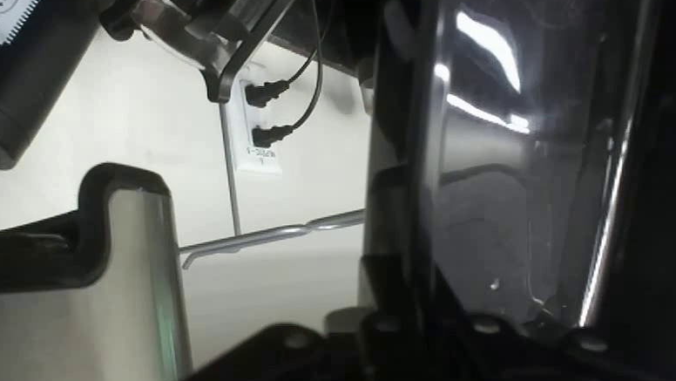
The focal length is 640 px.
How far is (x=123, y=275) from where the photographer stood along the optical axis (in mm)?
228

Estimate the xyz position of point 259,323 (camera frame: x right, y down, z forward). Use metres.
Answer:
(-0.087, 0.146, 0.695)

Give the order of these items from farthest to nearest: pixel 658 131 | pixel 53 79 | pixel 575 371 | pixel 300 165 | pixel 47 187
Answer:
pixel 300 165 → pixel 47 187 → pixel 53 79 → pixel 658 131 → pixel 575 371

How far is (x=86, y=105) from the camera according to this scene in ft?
1.641

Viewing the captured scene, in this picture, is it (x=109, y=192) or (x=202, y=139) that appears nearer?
(x=109, y=192)

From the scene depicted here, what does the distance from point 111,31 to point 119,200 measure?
197 millimetres

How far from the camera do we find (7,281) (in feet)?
0.605

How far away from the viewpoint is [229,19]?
1.139ft

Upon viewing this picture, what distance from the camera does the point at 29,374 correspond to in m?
0.185

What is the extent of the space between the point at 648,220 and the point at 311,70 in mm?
624

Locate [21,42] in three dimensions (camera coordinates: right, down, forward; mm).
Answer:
(-180, -84, 357)

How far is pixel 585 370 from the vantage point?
11.6cm

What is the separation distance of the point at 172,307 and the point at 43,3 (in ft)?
0.720

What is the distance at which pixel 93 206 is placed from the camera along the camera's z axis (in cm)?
22.5

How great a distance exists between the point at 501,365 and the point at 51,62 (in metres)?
0.348

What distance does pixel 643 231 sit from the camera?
8.36 inches

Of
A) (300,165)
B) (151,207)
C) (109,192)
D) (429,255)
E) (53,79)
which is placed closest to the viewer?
(429,255)

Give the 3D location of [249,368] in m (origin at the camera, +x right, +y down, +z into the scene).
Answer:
(-0.015, 0.031, 0.109)

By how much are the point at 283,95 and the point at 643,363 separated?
657 millimetres

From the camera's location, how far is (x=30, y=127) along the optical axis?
37.1 centimetres

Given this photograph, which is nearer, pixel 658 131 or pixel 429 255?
pixel 429 255

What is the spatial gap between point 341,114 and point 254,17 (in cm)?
52.4

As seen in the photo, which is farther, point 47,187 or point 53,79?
point 47,187
